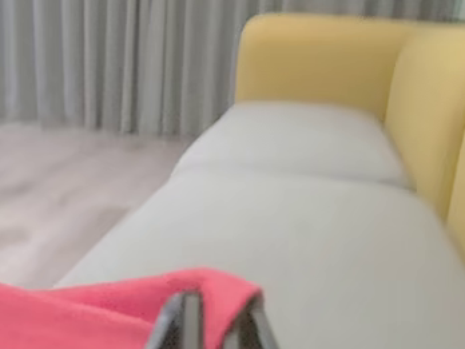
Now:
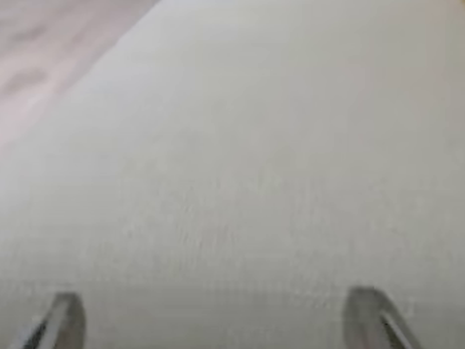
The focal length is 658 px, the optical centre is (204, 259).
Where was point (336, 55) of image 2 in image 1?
[329, 293]
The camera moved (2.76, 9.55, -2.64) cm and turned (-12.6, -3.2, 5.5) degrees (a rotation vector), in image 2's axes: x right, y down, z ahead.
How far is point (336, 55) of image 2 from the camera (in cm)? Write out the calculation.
Same point in image 1: (329, 293)
Lens distortion: small
With the camera's turn undone = (329, 293) rotated by (12.6, 3.2, -5.5) degrees = (366, 132)
Shift in y = 132 - 55 = 77 px
Pixels from centre = 132 - 259 = -127 px
Depth = (focal length · move down - pixels from centre · move ahead) / shift = (658 · 9.55 - (-127) · (-2.64)) / 77 = (6283.9 - 335.28) / 77 = 5948.62 / 77 = 77.3 cm
